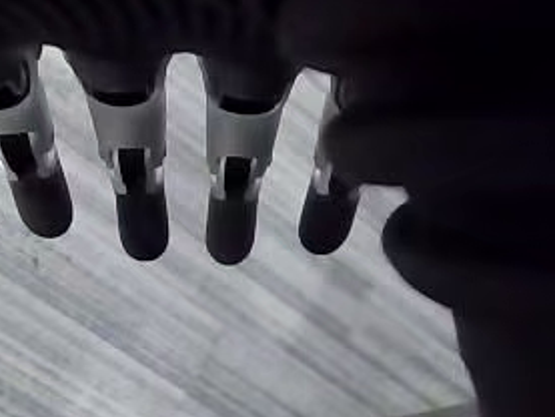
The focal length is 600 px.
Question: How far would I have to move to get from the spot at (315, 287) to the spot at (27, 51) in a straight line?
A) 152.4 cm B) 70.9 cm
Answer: B)

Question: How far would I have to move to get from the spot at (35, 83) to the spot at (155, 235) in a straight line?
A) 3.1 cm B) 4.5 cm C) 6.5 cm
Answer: C)

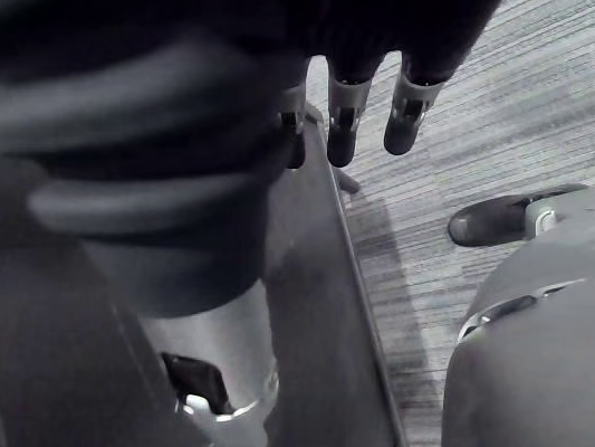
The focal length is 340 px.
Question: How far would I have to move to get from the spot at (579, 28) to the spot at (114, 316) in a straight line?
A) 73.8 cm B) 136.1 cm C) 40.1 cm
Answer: A)

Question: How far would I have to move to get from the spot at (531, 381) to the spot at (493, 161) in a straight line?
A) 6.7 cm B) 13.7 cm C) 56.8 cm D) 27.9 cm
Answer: C)

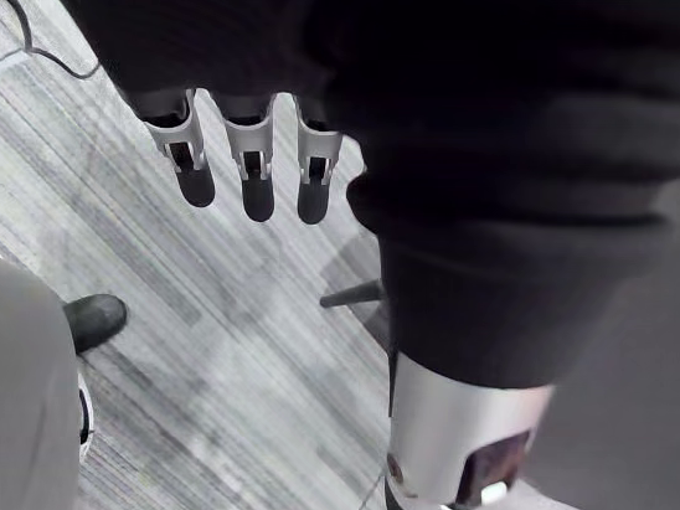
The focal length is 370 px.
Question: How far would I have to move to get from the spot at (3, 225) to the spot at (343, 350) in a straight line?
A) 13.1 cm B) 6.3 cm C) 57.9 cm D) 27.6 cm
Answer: C)

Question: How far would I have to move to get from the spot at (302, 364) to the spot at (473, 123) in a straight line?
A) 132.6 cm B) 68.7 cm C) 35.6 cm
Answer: B)

